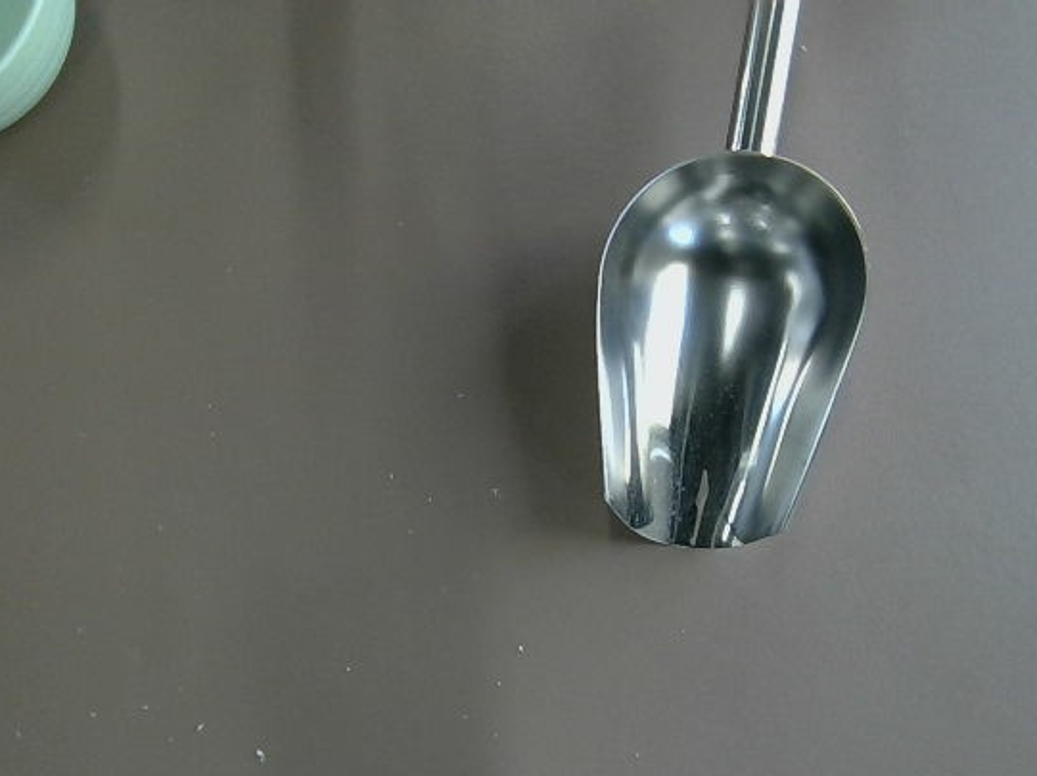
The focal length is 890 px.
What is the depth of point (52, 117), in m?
0.38
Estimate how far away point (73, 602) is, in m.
0.36
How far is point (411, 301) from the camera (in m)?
0.37
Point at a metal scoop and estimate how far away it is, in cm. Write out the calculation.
Position in the image: (733, 276)
Edges: (600, 273), (863, 273)
Apparent span = 863 − 600 = 263 px
Real span ≈ 9.3 cm
Distance = focal length × real span / apparent span = 890 × 9.3 / 263 = 31.5 cm
